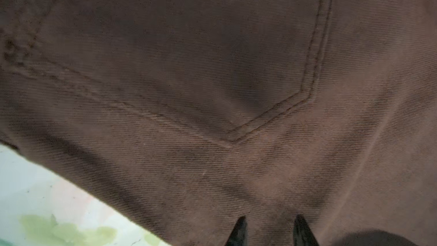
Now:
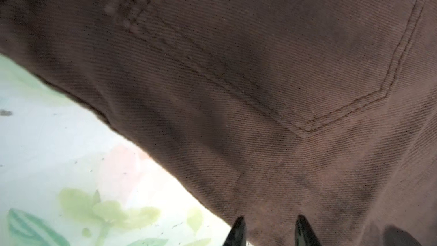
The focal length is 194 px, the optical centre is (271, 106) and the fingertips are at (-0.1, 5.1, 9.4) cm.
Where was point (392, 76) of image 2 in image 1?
[311, 75]
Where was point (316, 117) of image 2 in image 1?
[236, 127]
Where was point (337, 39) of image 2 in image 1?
[234, 47]
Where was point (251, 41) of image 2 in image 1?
[137, 65]
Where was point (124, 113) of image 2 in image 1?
[28, 145]
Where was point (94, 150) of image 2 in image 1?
[41, 179]
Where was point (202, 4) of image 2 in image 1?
[78, 41]
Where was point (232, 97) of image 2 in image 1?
[139, 117]
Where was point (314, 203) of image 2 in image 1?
[254, 214]
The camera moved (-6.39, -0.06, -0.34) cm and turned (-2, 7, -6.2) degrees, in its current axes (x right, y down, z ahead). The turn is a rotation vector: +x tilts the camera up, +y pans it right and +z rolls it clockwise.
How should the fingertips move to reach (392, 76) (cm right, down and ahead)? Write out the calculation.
Match in image 1: (311, 75)
Lens distortion: small
Without the rotation = (311, 75) rotated by (2, -7, 6.2) degrees = (290, 72)
Shift in x = 290 - 392 = -102 px
Pixels from centre = 290 - 271 = 19 px
Depth = (focal length * move right - pixels from centre * move ahead) / shift = (194 * (-6.39) - 19 * (-0.34)) / (-102) = (-1239.66 - (-6.46)) / (-102) = -1233.2 / (-102) = 12.1 cm
Right of the camera = (x - centre x) * depth / focal length = (392 - 271) * 12.1 / 194 = 7.5 cm
Down from the camera = (y - centre y) * depth / focal length = (76 - 106) * 12.1 / 194 = -1.9 cm
Offset = (right, down, depth) - fingertips = (7.5, -1.9, 12.1) - (-0.1, 5.1, 9.4) = (7.6, -7.0, 2.7) cm
Between the fingers? no
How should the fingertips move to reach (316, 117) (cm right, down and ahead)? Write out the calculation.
Match in image 1: (236, 127)
Lens distortion: small
Without the rotation = (236, 127) rotated by (2, -7, 6.2) degrees = (209, 115)
Shift in x = 209 - 316 = -107 px
Pixels from centre = 209 - 271 = -62 px
Depth = (focal length * move right - pixels from centre * move ahead) / shift = (194 * (-6.39) - (-62) * (-0.34)) / (-107) = (-1239.66 - 21.08) / (-107) = -1260.74 / (-107) = 11.8 cm
Right of the camera = (x - centre x) * depth / focal length = (316 - 271) * 11.8 / 194 = 2.7 cm
Down from the camera = (y - centre y) * depth / focal length = (117 - 106) * 11.8 / 194 = 0.7 cm
Offset = (right, down, depth) - fingertips = (2.7, 0.7, 11.8) - (-0.1, 5.1, 9.4) = (2.8, -4.4, 2.4) cm
Between the fingers? no
